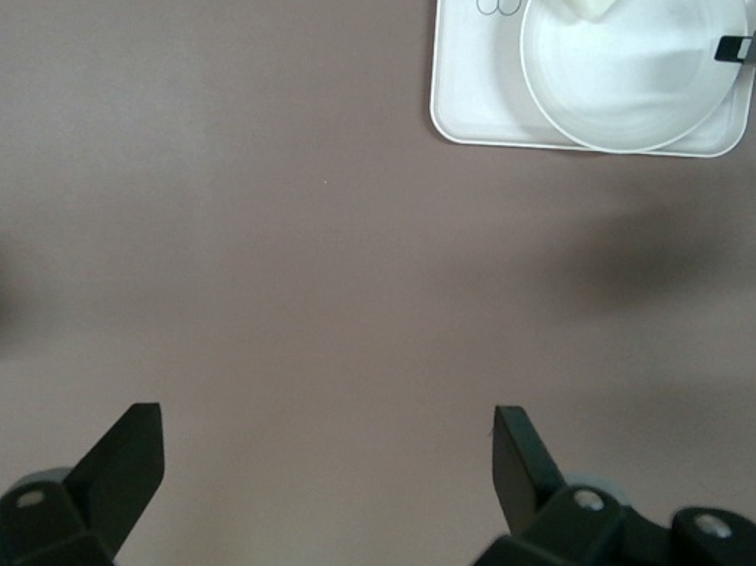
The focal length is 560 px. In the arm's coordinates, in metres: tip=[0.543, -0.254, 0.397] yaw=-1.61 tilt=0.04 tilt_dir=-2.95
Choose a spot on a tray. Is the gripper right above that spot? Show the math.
Tray: pixel (482, 105)
Going straight down, the gripper lands at: (349, 239)
Error right in the picture ≈ 0.131 m
Error up in the picture ≈ 0.129 m
Picture right, in the arm's axes = (cos(yaw), sin(yaw)) = (cos(-1.61), sin(-1.61)) = (-0.039, -0.999)
Picture up, in the arm's axes = (-sin(yaw), cos(yaw)) = (0.999, -0.039)
Move = error right × picture right + error up × picture up = 0.131 × (-0.039, -0.999) + 0.129 × (0.999, -0.039) = (0.124, -0.136) m
New position = tip + move = (0.543, -0.254) + (0.124, -0.136) = (0.667, -0.390) m
Distance to move = √(0.124² + (-0.136)²) = 0.184 m
Lined up (within 0.02 m)? 0.184 ≥ 0.02, so no
